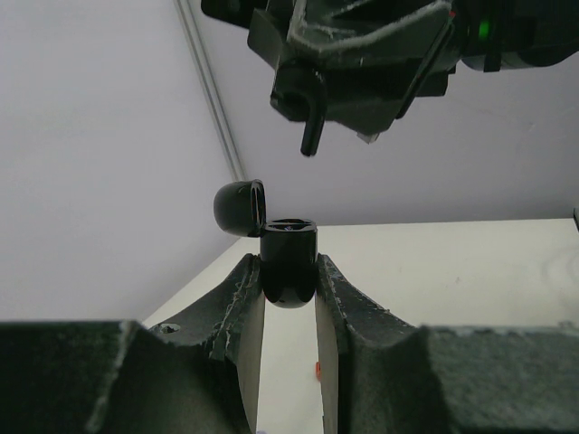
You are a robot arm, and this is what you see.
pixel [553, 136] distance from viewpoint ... 61 cm.
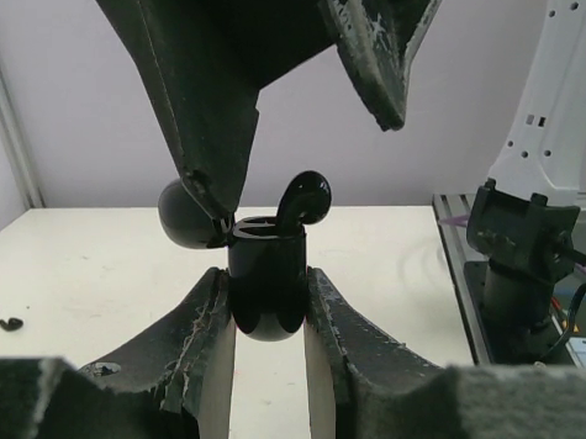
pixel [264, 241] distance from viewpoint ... 11 cm.
